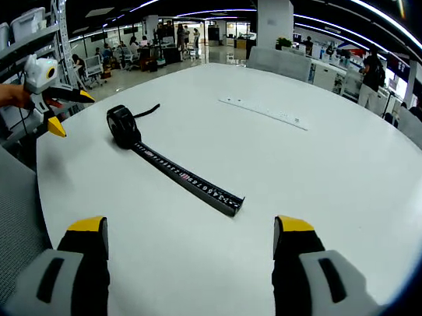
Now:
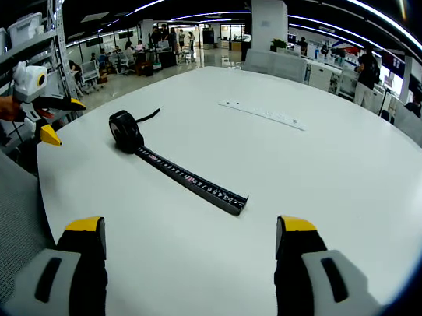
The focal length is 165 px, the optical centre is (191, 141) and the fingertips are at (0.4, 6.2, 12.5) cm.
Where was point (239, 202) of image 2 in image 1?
[234, 203]
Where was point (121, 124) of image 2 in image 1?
[117, 119]
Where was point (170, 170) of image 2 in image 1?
[165, 166]
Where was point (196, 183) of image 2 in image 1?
[191, 181]
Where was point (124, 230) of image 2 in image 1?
[119, 228]
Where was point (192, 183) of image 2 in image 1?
[187, 181]
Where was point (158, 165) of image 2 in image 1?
[154, 161]
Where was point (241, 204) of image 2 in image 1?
[237, 205]
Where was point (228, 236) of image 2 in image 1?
[222, 237]
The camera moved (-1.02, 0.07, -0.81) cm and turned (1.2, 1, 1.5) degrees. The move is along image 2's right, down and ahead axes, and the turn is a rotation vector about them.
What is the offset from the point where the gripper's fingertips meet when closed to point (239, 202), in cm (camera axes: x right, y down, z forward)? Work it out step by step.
Match in image 1: (234, 203)
Lens distortion: small
Without the rotation = (234, 203) rotated by (-1.2, -1, -1.5) degrees = (233, 206)
Disparity in x = 233 - 239 = -6 px, too small to triangulate
Depth ~ 22.3 cm
Right of the camera ~ 7.0 cm
Down from the camera ~ 9.0 cm
From the fingertips = (right, down, depth) - fingertips = (7.0, 9.0, 22.3) - (0.4, 6.2, 12.5) = (6.6, 2.8, 9.8) cm
Would the fingertips close on that exact spot? no
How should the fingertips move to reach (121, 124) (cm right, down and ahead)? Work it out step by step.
Match in image 1: (117, 119)
Lens distortion: small
Without the rotation = (117, 119) rotated by (-1.2, -1, -1.5) degrees = (113, 124)
Disparity in x = 113 - 121 = -8 px, too small to triangulate
Depth ~ 32.4 cm
Right of the camera ~ -14.9 cm
Down from the camera ~ -3.5 cm
From the fingertips = (right, down, depth) - fingertips = (-14.9, -3.5, 32.4) - (0.4, 6.2, 12.5) = (-15.3, -9.7, 19.9) cm
Would the fingertips close on that exact spot? no
